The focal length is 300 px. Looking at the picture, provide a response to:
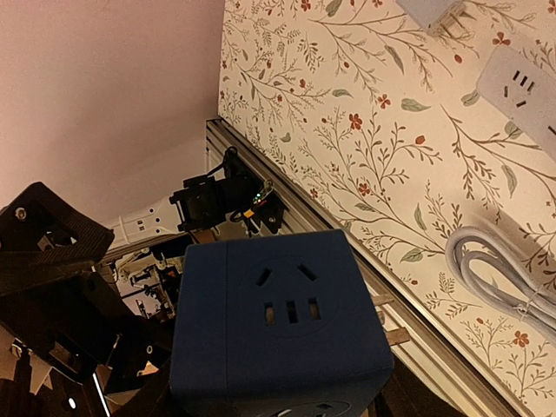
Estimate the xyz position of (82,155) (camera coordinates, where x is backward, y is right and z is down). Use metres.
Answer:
(-0.533, -0.422, -0.111)

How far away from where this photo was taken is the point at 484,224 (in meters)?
0.217

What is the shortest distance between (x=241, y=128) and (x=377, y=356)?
0.509 meters

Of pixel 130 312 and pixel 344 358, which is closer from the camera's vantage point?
pixel 344 358

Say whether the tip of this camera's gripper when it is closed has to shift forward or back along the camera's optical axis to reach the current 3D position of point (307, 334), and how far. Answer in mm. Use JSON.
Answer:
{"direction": "back", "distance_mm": 20}

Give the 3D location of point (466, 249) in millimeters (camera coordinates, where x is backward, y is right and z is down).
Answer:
(-238, 174, 40)

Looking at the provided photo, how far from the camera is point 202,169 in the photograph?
2.449ft

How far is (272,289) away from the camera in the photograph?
83 millimetres

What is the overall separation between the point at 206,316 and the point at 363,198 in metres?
0.286

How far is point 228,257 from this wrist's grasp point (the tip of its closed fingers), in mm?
40

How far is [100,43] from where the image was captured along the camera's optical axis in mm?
417

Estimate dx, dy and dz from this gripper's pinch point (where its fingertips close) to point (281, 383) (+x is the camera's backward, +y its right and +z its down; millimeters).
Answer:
(29, -1, -9)

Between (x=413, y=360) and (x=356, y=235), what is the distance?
18.8cm

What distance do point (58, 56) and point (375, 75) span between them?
0.523m

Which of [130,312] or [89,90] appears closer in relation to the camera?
[130,312]

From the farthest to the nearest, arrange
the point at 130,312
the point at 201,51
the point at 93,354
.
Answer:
the point at 201,51 → the point at 130,312 → the point at 93,354

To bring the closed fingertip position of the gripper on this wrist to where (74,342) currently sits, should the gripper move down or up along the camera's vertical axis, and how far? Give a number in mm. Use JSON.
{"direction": "down", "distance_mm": 34}

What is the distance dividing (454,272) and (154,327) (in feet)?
0.754

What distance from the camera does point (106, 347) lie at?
0.550 feet

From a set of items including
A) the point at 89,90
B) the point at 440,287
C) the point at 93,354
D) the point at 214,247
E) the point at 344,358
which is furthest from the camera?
the point at 89,90

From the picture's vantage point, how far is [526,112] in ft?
0.467

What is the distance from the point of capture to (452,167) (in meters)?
0.231

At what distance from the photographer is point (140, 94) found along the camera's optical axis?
527 mm

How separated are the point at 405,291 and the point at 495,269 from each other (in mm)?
122

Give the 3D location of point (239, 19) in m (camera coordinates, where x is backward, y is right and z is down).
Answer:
(-0.430, -0.068, -0.316)

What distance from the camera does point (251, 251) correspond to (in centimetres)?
9.5

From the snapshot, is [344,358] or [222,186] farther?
[222,186]
